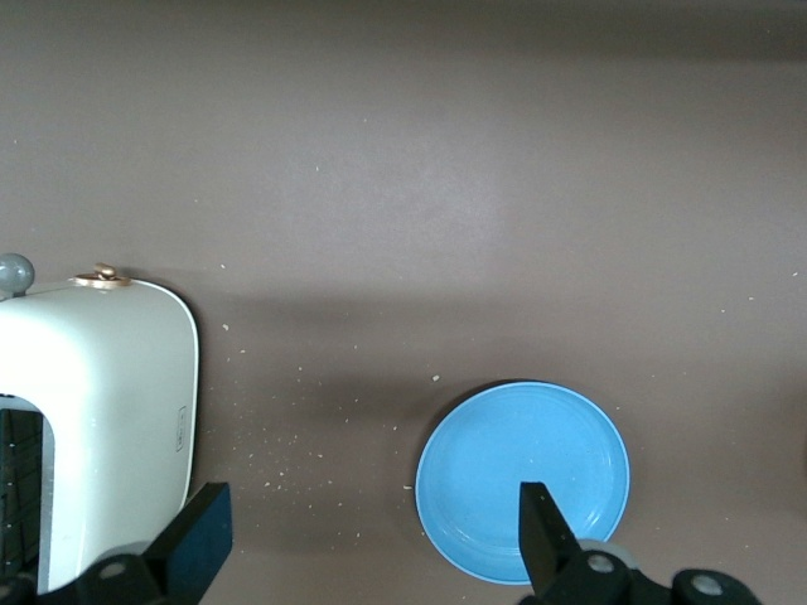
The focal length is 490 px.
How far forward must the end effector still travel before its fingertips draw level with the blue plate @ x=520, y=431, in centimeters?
Roughly 28.7 cm.
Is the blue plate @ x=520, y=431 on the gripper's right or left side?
Should be right.
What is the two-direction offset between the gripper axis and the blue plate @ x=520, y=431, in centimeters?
The gripper should go 11.5 cm right and 8.0 cm down.
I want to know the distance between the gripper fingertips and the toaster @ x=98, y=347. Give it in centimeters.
22.6 cm away.
